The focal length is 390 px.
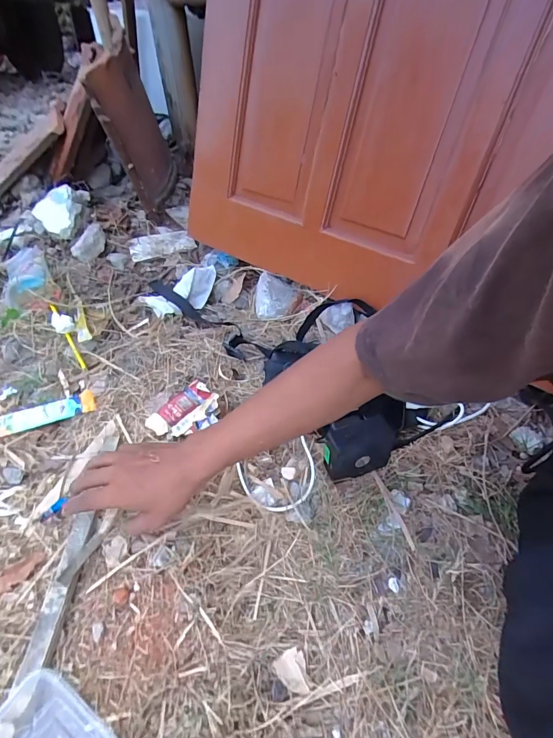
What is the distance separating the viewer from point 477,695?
0.339 meters

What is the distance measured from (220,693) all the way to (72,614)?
17.5 centimetres

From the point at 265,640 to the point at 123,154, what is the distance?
0.920 meters

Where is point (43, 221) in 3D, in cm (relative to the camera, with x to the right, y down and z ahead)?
(-54.3, -34.4, 90.2)

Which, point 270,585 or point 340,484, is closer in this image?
point 270,585

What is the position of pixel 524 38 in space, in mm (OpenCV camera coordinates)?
(284, -379, 442)

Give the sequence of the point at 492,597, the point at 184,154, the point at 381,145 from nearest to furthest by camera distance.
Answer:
the point at 492,597, the point at 381,145, the point at 184,154

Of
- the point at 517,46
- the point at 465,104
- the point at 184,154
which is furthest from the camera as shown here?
the point at 184,154

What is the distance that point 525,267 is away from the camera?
7.43 inches

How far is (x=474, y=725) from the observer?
0.328 meters

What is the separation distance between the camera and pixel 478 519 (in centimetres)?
45.5

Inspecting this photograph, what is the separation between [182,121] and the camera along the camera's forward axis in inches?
39.56

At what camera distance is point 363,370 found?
34.5 centimetres

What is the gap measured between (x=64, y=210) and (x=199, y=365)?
0.583 meters

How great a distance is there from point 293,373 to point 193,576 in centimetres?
24.3

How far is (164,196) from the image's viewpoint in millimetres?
1035

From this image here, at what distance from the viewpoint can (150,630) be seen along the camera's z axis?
0.387m

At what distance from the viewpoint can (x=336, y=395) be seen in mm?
361

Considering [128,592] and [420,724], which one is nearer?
[420,724]

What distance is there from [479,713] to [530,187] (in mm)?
415

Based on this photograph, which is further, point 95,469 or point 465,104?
point 465,104

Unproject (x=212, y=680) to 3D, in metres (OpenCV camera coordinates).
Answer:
(-0.059, 0.285, 0.354)

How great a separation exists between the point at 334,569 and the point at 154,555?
20.0 centimetres
